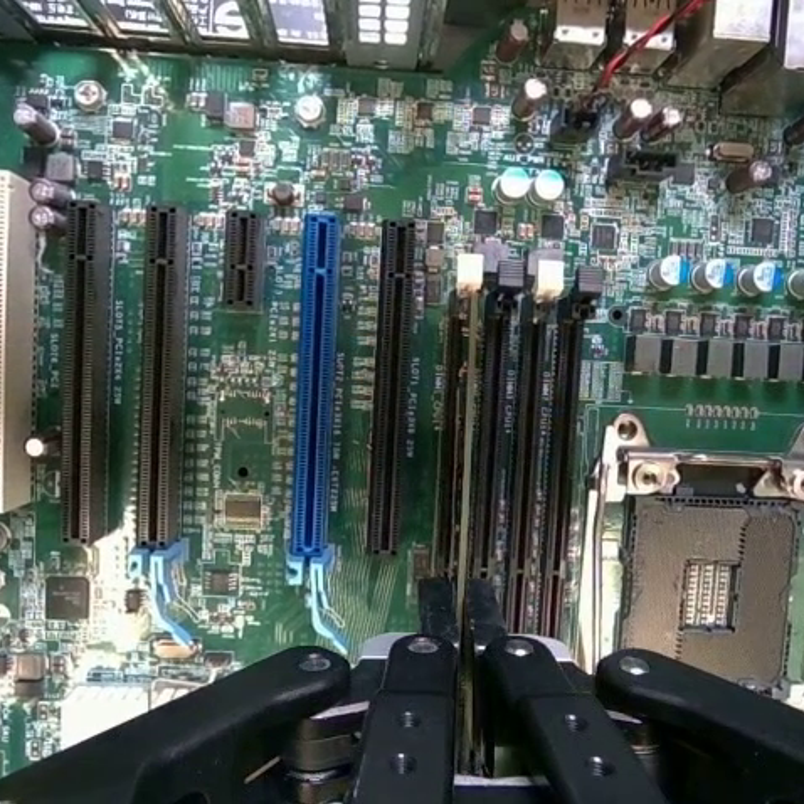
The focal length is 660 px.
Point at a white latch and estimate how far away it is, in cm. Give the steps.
Position in the image: (471, 269)
Edge pixels: (469, 253), (469, 296)
Size in pixels = 296 - 253 = 43 px
True size ≈ 1.1 cm
Depth = focal length × true size / size in pixels = 660 × 1.1 / 43 = 16.9 cm
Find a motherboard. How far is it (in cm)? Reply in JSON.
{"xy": [254, 436], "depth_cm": 18.3}
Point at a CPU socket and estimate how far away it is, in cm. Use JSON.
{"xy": [707, 581], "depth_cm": 19.2}
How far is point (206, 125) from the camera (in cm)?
17.7
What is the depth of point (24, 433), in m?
0.173
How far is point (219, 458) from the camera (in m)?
0.183
